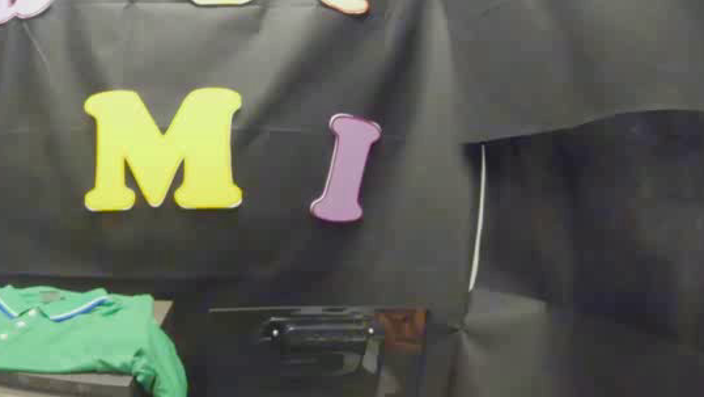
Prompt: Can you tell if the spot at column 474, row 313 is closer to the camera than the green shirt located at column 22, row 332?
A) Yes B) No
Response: B)

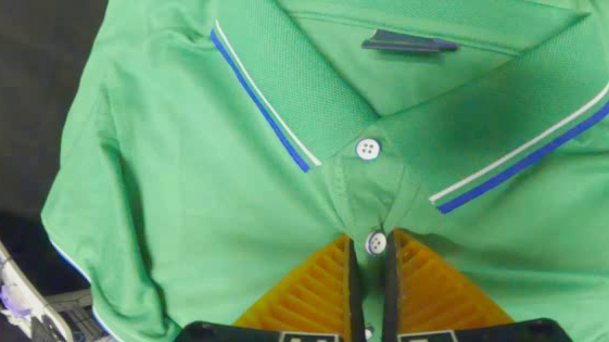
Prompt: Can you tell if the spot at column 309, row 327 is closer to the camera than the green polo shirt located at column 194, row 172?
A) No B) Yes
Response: B)

